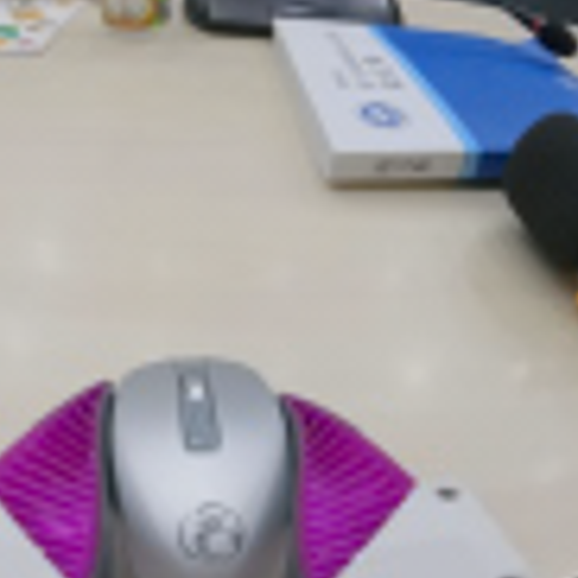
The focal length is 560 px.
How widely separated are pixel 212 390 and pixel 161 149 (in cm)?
21.4

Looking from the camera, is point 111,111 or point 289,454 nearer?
point 289,454

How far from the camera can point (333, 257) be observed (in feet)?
0.918

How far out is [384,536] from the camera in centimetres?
9.7

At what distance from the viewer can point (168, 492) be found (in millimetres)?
125

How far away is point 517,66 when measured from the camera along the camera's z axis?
16.82 inches

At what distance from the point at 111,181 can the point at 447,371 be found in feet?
0.666

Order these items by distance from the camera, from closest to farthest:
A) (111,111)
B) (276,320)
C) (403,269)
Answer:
(276,320) < (403,269) < (111,111)

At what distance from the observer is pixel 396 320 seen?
0.844ft

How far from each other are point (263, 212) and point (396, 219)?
0.076 meters

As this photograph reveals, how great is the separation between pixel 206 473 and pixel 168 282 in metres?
0.137

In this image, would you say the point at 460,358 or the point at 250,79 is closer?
the point at 460,358

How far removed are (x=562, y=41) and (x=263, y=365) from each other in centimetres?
42.1

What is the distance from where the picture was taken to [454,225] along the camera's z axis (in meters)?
0.312

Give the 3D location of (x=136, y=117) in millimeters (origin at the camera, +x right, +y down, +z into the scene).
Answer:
(-99, -111, 341)

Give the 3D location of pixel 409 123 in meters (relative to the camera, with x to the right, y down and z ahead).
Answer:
(0.077, -0.099, 0.329)

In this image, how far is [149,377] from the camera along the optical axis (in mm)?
148

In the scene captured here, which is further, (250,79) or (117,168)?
(250,79)

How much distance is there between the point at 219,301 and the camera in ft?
0.817

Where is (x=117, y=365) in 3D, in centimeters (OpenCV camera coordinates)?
(-6.8, 3.2, 21.8)

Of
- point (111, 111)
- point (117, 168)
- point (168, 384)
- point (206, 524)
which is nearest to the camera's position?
point (206, 524)

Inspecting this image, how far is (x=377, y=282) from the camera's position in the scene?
27.2 cm

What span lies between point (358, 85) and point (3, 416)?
296mm
